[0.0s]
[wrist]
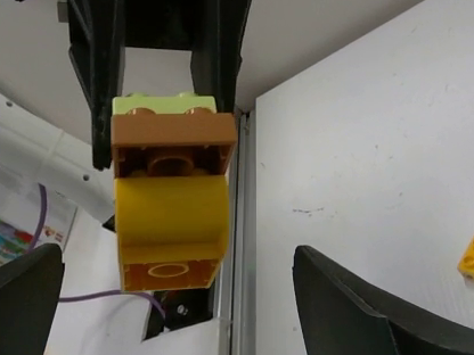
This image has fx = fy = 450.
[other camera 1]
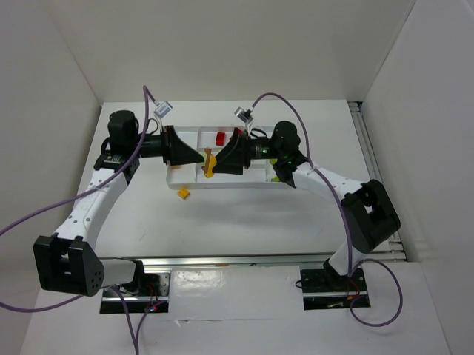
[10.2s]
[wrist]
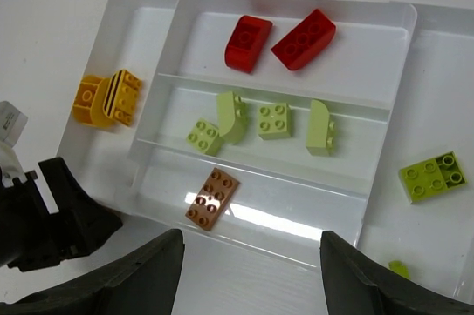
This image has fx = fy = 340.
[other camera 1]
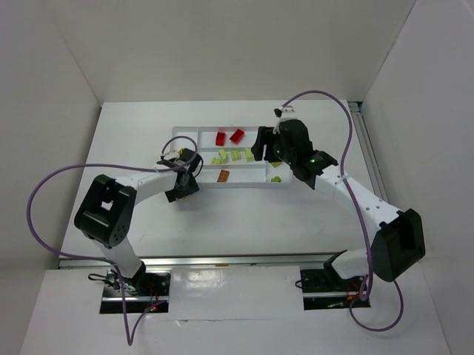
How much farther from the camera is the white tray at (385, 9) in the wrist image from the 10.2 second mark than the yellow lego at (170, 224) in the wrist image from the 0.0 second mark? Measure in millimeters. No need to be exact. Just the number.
205
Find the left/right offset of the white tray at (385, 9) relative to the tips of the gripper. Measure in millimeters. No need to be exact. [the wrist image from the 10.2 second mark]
right 123
